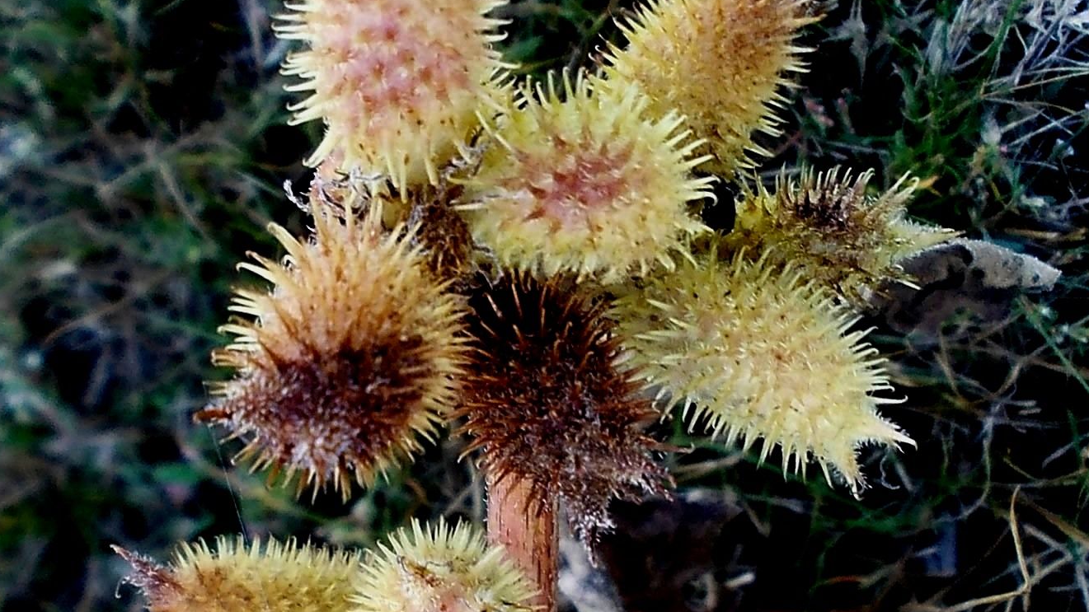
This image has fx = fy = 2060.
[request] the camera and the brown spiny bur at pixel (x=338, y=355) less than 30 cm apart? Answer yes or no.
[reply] Yes.
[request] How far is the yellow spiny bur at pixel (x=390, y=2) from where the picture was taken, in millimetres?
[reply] 136 mm.
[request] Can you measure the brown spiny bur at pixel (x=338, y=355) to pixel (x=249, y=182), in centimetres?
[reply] 9 cm.
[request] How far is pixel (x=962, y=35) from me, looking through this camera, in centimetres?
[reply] 20 cm.
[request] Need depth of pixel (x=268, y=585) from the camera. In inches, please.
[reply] 6 in.
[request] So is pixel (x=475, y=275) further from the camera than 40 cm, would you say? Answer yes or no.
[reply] No.
